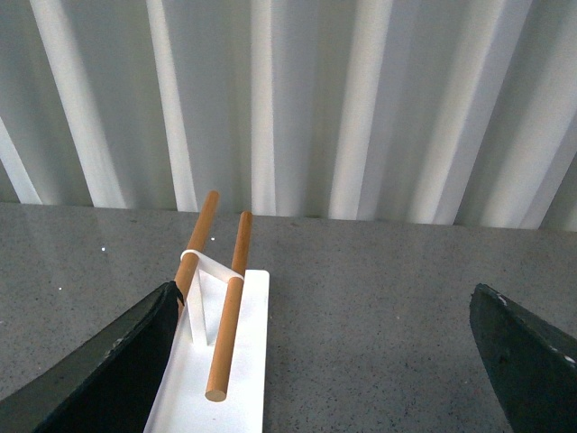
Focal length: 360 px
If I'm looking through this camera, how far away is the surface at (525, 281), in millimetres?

542 mm.

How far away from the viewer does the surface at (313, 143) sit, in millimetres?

615 mm.

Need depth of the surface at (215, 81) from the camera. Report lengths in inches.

22.1 in.

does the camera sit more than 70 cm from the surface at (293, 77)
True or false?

False.

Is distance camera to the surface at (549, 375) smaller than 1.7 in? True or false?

False.

